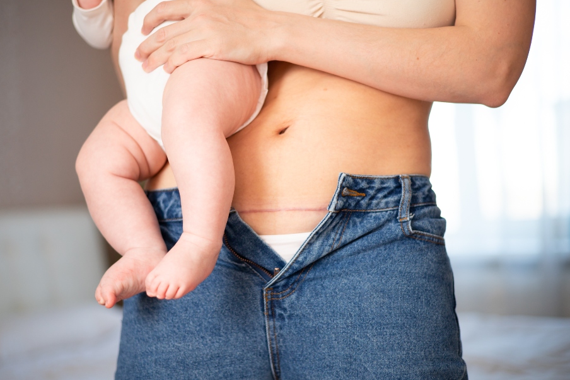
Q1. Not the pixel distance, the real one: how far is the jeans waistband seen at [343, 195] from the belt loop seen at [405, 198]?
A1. 76 mm

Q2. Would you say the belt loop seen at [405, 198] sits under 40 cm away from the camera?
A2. no

